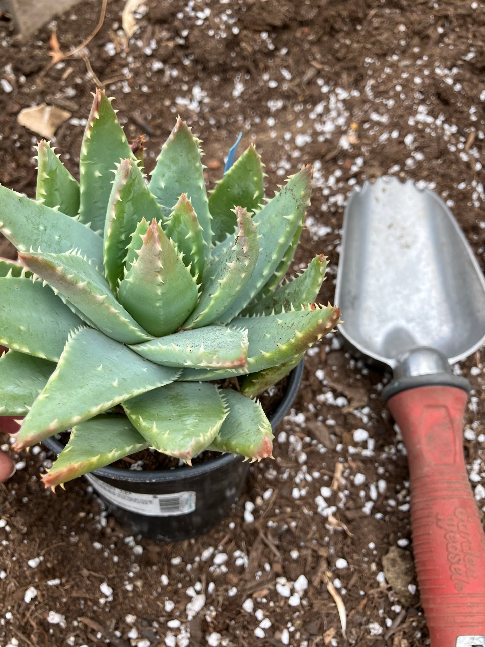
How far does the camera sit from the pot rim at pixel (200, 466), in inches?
11.8 in
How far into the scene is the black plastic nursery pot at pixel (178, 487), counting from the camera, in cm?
31.9 cm
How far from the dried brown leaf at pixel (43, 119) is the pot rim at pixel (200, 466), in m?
0.262 m
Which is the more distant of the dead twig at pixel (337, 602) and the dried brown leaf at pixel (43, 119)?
The dried brown leaf
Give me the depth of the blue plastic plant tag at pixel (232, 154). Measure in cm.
32.9 cm
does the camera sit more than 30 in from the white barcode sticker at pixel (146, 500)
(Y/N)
N
